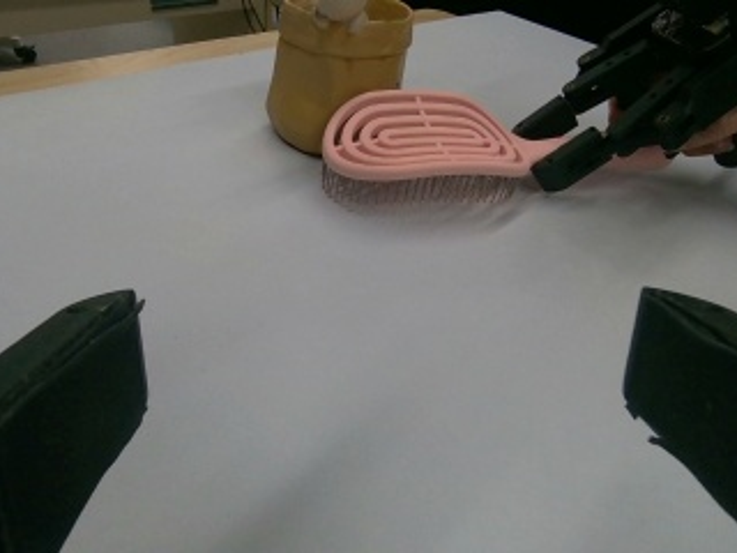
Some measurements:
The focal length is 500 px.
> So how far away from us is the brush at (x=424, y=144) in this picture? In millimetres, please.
270 millimetres
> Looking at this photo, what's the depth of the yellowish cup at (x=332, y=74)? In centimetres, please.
27.4 centimetres
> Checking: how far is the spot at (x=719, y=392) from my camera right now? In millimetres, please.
73 millimetres
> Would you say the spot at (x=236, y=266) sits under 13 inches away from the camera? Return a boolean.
true
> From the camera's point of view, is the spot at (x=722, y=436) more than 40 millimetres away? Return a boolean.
true
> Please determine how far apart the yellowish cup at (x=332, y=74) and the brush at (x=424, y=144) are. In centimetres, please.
6.4 centimetres
